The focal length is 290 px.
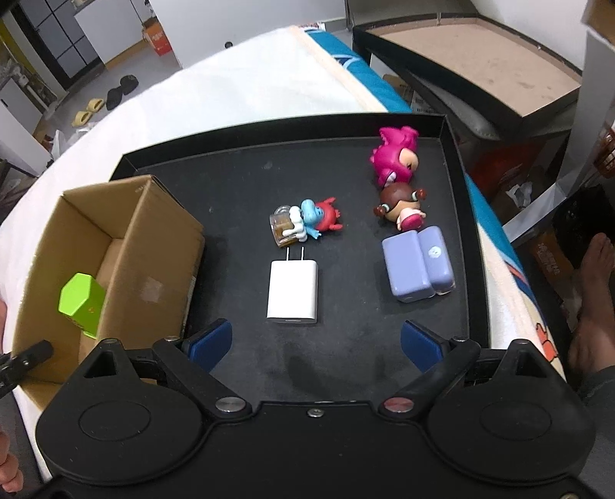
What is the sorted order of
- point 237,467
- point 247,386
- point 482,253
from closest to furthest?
point 237,467, point 482,253, point 247,386

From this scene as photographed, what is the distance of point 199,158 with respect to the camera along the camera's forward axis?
0.318 m

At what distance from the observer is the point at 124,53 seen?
1.573 meters

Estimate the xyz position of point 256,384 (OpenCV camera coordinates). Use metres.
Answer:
(-0.047, 0.106, 0.211)

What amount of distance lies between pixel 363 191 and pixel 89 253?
0.309m

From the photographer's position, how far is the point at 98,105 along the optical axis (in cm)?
129.1

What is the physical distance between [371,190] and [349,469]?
24.7 centimetres

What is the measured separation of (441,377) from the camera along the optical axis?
0.216ft

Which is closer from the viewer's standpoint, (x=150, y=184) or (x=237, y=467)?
(x=237, y=467)

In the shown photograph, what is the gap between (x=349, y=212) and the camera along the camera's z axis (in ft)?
0.841

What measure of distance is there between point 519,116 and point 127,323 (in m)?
0.425

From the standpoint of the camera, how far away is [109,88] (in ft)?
4.650

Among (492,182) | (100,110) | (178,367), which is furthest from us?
(100,110)

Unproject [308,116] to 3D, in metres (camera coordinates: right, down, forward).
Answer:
(-0.008, -0.140, 0.270)

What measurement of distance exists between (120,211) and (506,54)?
0.695 metres

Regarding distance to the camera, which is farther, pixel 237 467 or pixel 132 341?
pixel 132 341

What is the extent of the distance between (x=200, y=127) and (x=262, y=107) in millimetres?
92

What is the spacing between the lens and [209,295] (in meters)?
0.247

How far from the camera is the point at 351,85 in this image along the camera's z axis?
12.61 inches

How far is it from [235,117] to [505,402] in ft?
1.272

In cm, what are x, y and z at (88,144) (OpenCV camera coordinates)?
(-45.2, -21.7, 40.4)

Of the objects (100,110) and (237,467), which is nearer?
(237,467)

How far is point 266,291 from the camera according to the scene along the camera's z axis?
0.240 metres
